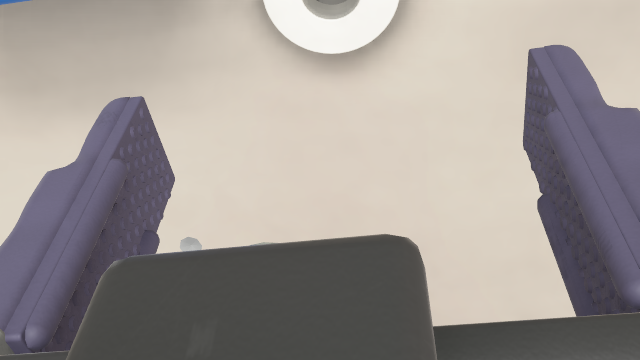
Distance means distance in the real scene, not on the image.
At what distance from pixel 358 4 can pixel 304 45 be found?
3.3 cm

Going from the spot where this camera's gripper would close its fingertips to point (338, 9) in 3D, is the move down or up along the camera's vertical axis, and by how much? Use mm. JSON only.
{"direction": "up", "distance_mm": 67}

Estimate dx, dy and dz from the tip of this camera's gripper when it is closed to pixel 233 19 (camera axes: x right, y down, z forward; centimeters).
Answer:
(-4.8, -6.5, 14.9)

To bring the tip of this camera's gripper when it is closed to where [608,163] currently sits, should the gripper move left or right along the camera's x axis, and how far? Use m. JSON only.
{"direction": "right", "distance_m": 0.046}

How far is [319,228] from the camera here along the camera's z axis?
1.292 ft

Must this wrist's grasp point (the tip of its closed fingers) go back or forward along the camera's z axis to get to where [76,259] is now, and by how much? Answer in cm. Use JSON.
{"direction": "back", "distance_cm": 4.6}

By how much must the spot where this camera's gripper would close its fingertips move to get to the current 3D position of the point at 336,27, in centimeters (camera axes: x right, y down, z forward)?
(0.4, -5.7, 13.1)

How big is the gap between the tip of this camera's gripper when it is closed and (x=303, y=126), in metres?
0.19

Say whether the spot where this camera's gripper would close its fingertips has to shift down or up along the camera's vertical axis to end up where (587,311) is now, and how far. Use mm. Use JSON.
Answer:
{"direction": "down", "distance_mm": 40}

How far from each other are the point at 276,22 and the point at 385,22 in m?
0.05

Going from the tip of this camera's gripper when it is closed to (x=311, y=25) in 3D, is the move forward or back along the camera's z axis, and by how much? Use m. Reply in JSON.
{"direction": "forward", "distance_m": 0.131}

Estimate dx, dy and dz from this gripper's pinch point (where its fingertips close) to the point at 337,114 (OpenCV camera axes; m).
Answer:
(0.006, -0.021, 0.182)

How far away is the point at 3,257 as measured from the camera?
112mm

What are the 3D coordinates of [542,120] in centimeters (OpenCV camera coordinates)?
(5.0, -1.3, 13.5)

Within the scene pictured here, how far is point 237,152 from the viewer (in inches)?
14.11

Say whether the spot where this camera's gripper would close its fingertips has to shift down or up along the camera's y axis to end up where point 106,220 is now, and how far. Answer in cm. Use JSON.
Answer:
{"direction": "down", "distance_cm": 2.4}

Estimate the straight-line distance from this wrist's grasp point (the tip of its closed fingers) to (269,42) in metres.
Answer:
0.17

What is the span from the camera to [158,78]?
0.33 meters

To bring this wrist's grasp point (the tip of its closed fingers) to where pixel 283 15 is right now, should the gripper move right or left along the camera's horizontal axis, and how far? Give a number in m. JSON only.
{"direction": "left", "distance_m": 0.021}

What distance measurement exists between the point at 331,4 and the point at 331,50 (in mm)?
24
